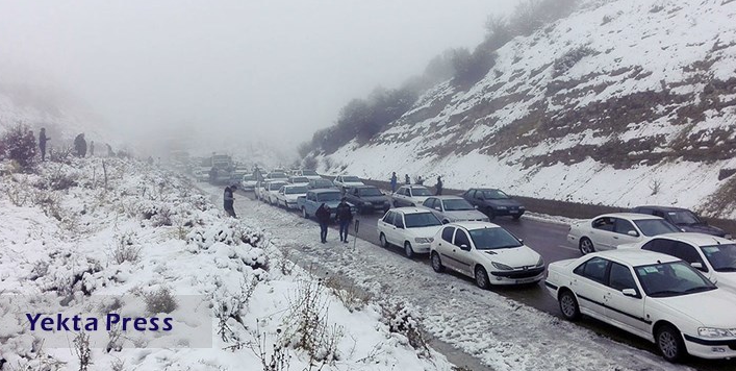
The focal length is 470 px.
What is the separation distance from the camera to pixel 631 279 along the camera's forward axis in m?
7.59

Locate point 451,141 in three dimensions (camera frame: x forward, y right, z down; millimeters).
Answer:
(43255, 7721, -4100)

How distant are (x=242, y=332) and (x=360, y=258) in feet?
29.7

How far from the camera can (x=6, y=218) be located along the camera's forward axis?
10963 millimetres

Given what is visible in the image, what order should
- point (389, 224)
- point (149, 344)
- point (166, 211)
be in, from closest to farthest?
point (149, 344) → point (166, 211) → point (389, 224)

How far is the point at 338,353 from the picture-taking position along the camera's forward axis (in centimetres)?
588

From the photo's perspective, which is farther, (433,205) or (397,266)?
(433,205)

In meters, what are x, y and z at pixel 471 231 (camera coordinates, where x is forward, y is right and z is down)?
(12.03, 2.66, 1.19)

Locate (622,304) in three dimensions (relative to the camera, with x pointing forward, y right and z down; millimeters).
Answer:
(7581, 4141, 1943)

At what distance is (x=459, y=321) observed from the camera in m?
9.01

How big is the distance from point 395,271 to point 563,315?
16.8 ft

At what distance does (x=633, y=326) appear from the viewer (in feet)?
24.3

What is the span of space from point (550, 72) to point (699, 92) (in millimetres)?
15954

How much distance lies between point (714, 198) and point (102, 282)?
70.5 ft

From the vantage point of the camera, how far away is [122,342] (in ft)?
17.2

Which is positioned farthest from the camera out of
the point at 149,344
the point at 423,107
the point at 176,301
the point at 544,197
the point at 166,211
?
the point at 423,107

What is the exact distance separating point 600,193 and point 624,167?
2.16 metres

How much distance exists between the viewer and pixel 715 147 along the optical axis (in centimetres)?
2116

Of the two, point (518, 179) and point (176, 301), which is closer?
point (176, 301)

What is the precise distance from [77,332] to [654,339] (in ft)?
26.0

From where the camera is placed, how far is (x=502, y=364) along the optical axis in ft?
23.4

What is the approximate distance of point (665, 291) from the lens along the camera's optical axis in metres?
7.27

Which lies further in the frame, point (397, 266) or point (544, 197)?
point (544, 197)
